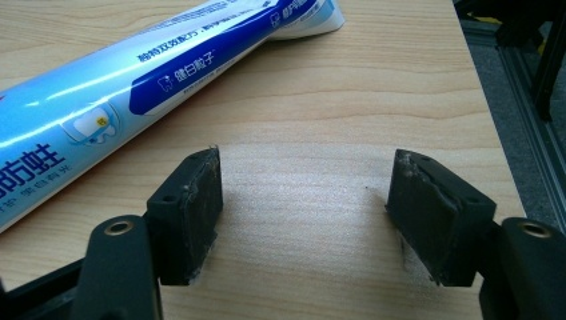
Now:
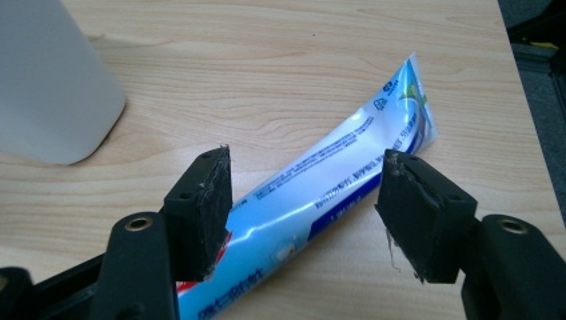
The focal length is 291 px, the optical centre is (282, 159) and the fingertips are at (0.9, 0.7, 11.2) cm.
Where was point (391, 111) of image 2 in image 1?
out of view
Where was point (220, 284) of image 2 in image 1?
out of view
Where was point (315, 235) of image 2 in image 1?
[153, 106]
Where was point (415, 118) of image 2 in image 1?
out of view
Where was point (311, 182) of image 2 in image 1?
[144, 41]
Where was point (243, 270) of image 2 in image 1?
[11, 144]
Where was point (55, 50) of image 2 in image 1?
out of view
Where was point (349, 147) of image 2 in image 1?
[213, 12]
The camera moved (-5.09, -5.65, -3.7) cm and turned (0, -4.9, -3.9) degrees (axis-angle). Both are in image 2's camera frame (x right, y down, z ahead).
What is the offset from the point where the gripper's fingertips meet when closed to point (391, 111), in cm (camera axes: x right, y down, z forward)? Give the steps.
Match in image 1: out of view, so can't triangulate
Depth by eye ≈ 16.0 cm
Right of the camera = (x - centre x) · depth / focal length = (391 - 282) · 16.0 / 291 = 6.0 cm
Down from the camera = (y - centre y) · depth / focal length = (111 - 159) · 16.0 / 291 = -2.6 cm
Offset = (right, down, depth) - fingertips = (6.0, -2.6, 16.0) - (0.9, 0.7, 11.2) = (5.1, -3.3, 4.8) cm
Would the fingertips close on that exact spot? no
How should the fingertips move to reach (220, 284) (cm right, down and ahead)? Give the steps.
Match in image 1: out of view, so can't triangulate
Depth by eye ≈ 12.1 cm
Right of the camera = (x - centre x) · depth / focal length = (220 - 282) · 12.1 / 291 = -2.6 cm
Down from the camera = (y - centre y) · depth / focal length = (284 - 159) · 12.1 / 291 = 5.2 cm
Offset = (right, down, depth) - fingertips = (-2.6, 5.2, 12.1) - (0.9, 0.7, 11.2) = (-3.5, 4.5, 0.9) cm
Would the fingertips close on that exact spot? no
